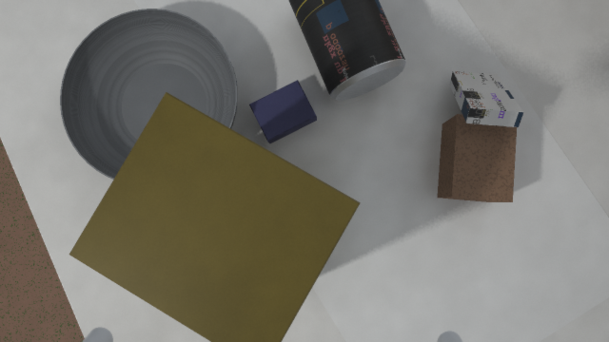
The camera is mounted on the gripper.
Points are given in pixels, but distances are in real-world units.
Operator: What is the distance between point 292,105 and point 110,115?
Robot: 182 millimeters
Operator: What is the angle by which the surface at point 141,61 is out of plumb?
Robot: 63°
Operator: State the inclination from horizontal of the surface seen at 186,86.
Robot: 0°
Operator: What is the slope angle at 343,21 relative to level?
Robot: 10°
